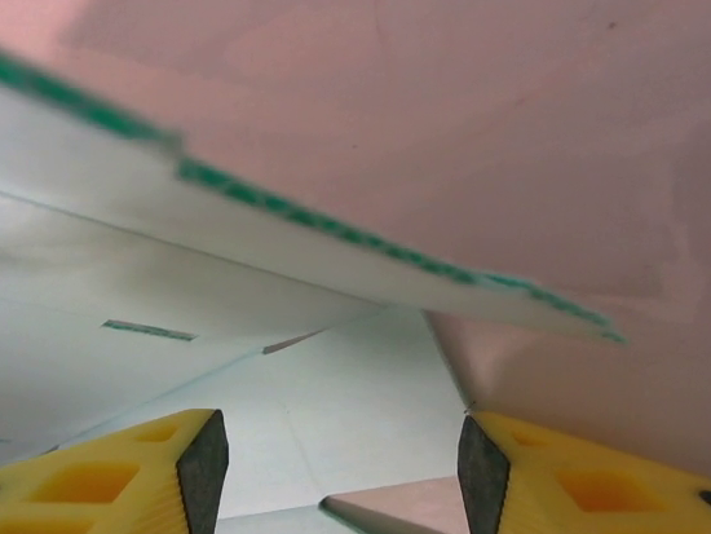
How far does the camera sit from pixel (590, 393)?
Approx. 8.5 cm
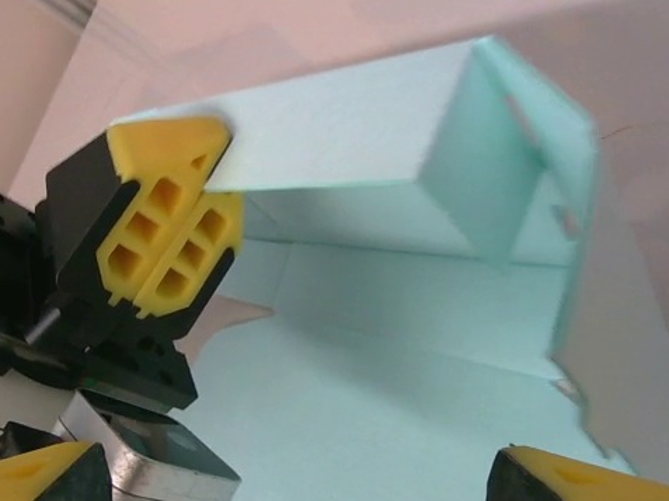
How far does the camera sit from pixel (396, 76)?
Approx. 14.0 cm
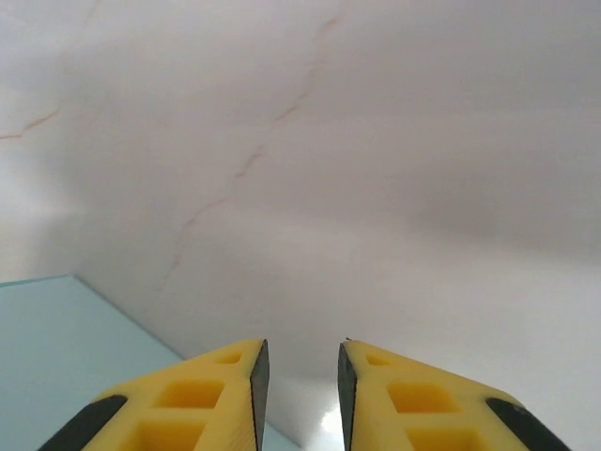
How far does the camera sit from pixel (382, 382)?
Approx. 6.9 cm
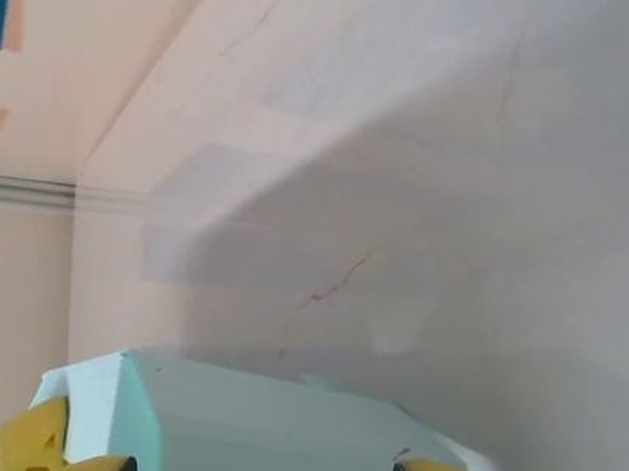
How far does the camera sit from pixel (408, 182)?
Approx. 21.5 cm
